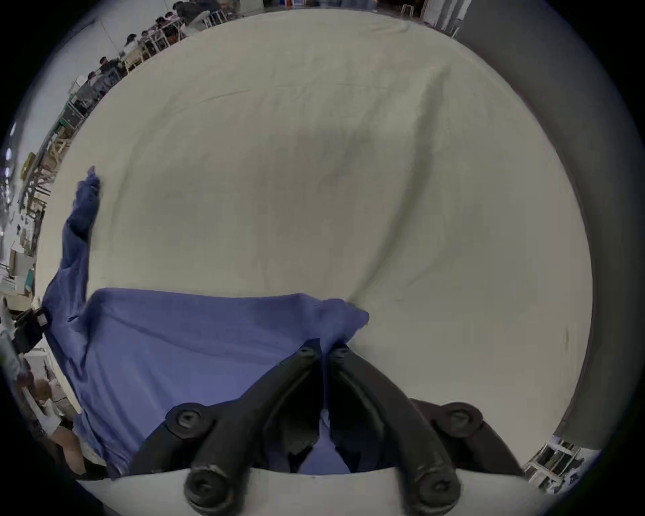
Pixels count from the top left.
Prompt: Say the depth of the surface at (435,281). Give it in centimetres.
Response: 25.0 centimetres.

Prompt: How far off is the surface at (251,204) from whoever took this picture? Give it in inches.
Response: 9.8 inches.

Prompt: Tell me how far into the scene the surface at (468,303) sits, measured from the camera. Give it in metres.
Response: 0.244 metres.

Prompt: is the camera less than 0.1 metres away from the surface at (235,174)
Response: No.

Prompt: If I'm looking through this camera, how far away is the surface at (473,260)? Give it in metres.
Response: 0.231 metres.

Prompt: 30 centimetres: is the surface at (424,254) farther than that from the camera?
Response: No.

